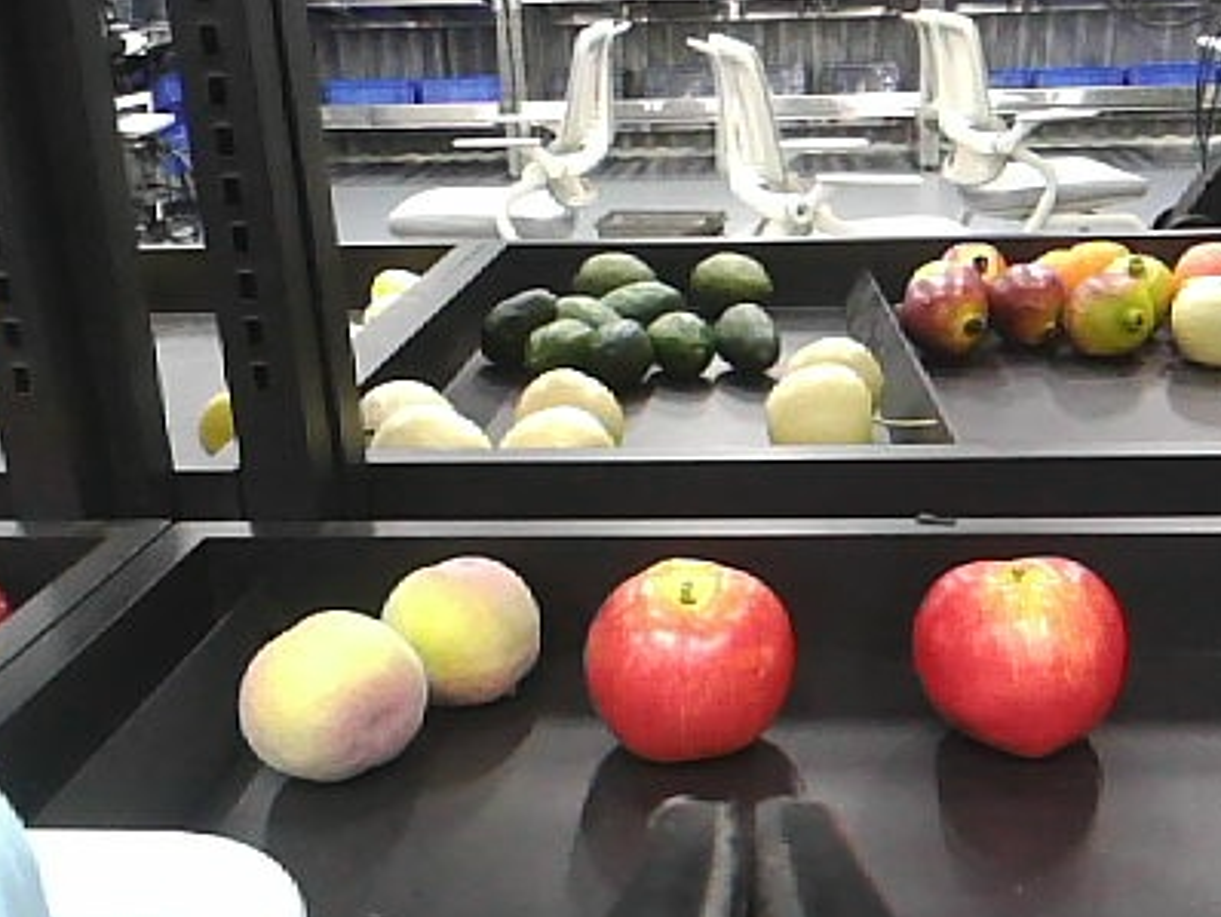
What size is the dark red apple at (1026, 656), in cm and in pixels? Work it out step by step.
True span: about 9.5 cm
Opposite edges: (915, 656), (1127, 656)
Span in pixels = 1127 - 915 = 212 px
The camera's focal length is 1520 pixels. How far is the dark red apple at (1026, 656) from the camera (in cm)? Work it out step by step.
Distance = focal length * true span / span in pixels = 1520 * 9.5 / 212 = 68.1 cm
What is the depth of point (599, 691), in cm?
69.4
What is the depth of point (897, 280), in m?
1.530
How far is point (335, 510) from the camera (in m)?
0.861
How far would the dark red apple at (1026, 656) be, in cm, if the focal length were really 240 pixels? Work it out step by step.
Distance = focal length * true span / span in pixels = 240 * 9.5 / 212 = 10.8 cm
